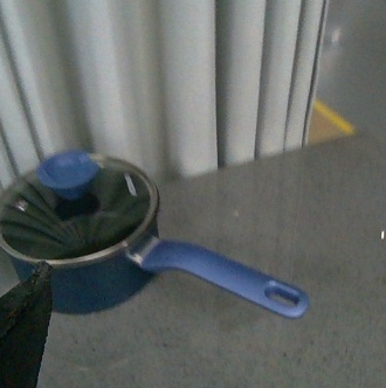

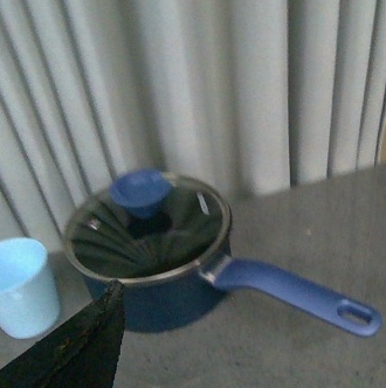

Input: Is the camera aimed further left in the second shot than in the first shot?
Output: yes
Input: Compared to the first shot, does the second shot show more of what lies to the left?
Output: yes
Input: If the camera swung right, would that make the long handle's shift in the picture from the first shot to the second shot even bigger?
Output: no
